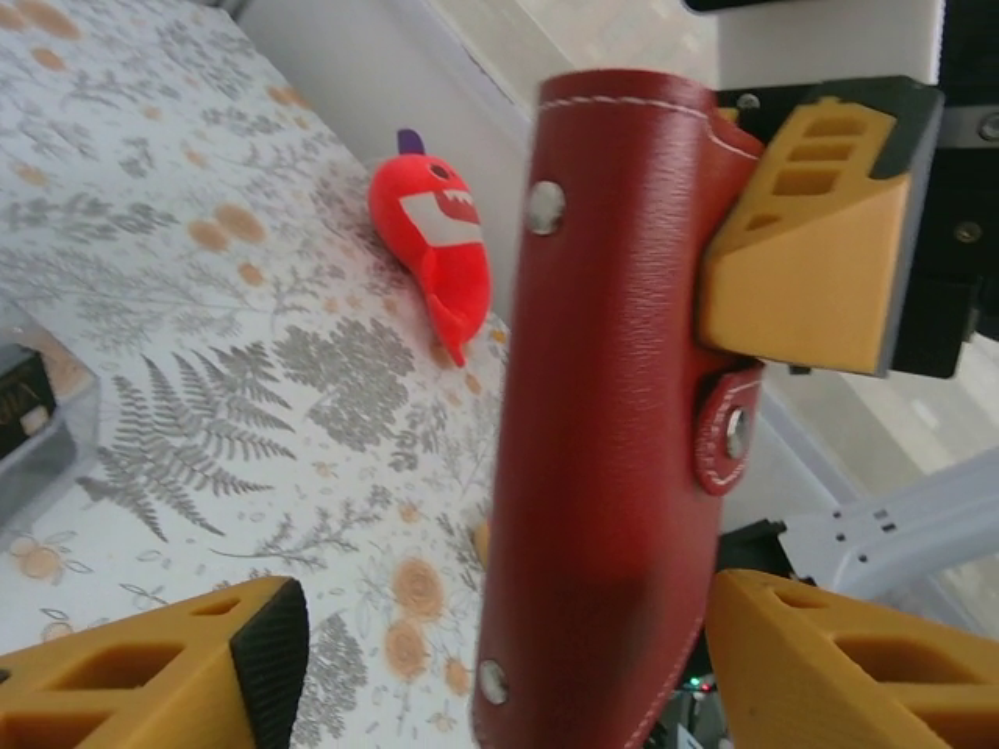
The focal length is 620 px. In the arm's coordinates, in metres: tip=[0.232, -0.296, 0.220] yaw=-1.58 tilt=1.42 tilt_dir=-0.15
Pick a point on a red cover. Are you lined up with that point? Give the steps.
Red cover: pixel (604, 518)
Where the gripper would land, going straight down: (505, 603)
Gap right in the picture ≈ 0.000 m
Gap up in the picture ≈ 0.003 m
Picture right, in the arm's axes = (cos(yaw), sin(yaw)) = (cos(-1.58), sin(-1.58)) = (-0.009, -1.000)
Picture up, in the arm's axes = (-sin(yaw), cos(yaw)) = (1.000, -0.009)
Move = gap right × picture right + gap up × picture up = 0.000 × (-0.009, -1.000) + 0.003 × (1.000, -0.009) = (0.003, 0.000) m
New position = tip + move = (0.232, -0.296) + (0.003, 0.000) = (0.235, -0.296) m
Length of the move = √(0.003² + 0.000²) = 0.003 m
Lined up (within 0.02 m)? 0.003 < 0.02, so yes
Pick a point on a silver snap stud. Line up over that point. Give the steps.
Silver snap stud: pixel (547, 202)
Where the gripper would land, going straight down: (505, 603)
Gap right in the picture ≈ -0.032 m, after correcting for the viewing angle (in raw pixels, the point is right of the landing spot)
Gap up in the picture ≈ 0.023 m
Picture right, in the arm's axes = (cos(yaw), sin(yaw)) = (cos(-1.58), sin(-1.58)) = (-0.009, -1.000)
Picture up, in the arm's axes = (-sin(yaw), cos(yaw)) = (1.000, -0.009)
Move = gap right × picture right + gap up × picture up = -0.032 × (-0.009, -1.000) + 0.023 × (1.000, -0.009) = (0.023, 0.032) m
New position = tip + move = (0.232, -0.296) + (0.023, 0.032) = (0.255, -0.264) m
Length of the move = √(0.023² + 0.032²) = 0.039 m
Lined up before the move (within 0.02 m)? 0.039 ≥ 0.02, so no
